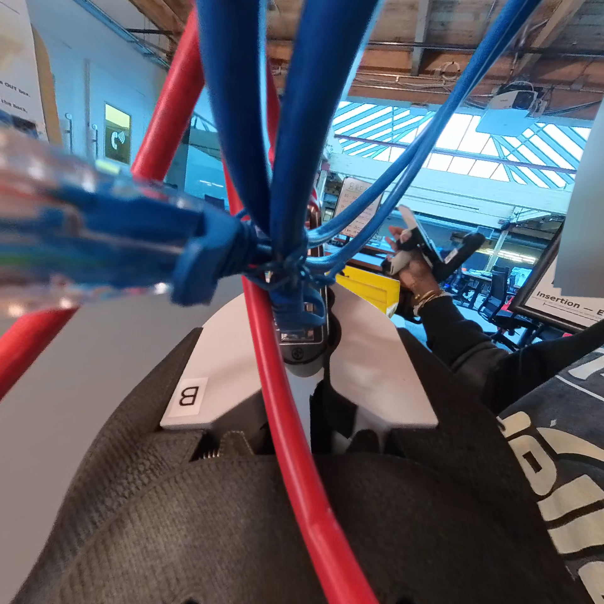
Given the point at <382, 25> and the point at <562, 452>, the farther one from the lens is the point at <382, 25>.
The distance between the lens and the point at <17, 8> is 0.351 meters.
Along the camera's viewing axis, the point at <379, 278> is 0.522 meters out.
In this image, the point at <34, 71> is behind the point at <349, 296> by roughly 0.259 meters.
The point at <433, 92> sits 3.498 meters from the camera.
